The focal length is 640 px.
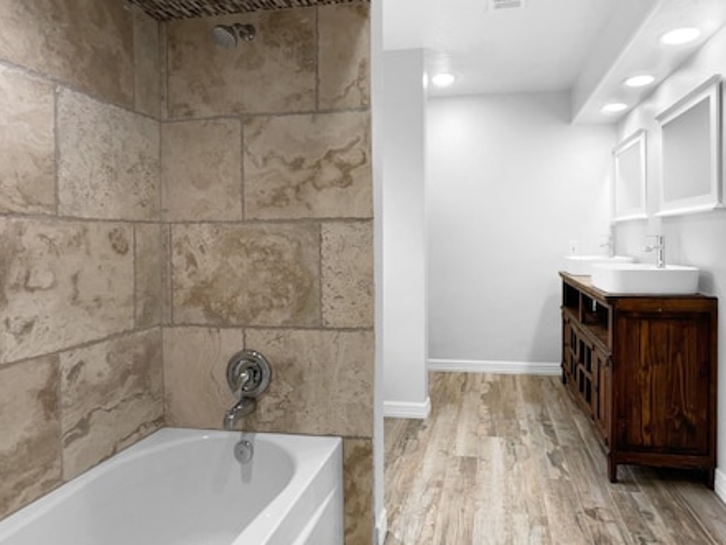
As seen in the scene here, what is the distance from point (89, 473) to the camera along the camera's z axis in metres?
1.86

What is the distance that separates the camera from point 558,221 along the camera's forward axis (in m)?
5.58

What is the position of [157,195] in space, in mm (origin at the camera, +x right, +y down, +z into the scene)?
(-744, -277, 2311)

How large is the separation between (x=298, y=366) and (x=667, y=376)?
1806 mm

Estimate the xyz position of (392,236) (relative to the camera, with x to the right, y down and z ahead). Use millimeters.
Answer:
(193, -234, 4253)

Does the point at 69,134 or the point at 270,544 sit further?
the point at 69,134

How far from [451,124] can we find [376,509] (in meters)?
4.09

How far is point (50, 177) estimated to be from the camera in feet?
5.76

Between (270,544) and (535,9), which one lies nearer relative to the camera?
(270,544)

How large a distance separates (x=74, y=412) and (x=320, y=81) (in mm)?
1333

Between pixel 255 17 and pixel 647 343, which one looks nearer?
pixel 255 17

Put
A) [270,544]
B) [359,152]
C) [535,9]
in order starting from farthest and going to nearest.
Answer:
[535,9]
[359,152]
[270,544]

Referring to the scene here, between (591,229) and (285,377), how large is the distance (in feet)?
13.1

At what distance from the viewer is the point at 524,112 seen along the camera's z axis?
5.59 metres

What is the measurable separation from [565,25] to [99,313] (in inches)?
127

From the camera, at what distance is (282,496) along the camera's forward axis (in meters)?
1.72

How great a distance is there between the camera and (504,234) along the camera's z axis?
565cm

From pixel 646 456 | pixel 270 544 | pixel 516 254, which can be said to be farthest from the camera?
pixel 516 254

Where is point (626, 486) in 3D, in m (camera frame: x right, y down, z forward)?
(1.23, 1.00, 2.97)

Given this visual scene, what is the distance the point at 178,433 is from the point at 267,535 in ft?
2.89

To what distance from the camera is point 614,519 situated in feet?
8.55

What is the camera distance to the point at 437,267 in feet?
18.9

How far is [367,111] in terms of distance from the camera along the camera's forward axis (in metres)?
2.21
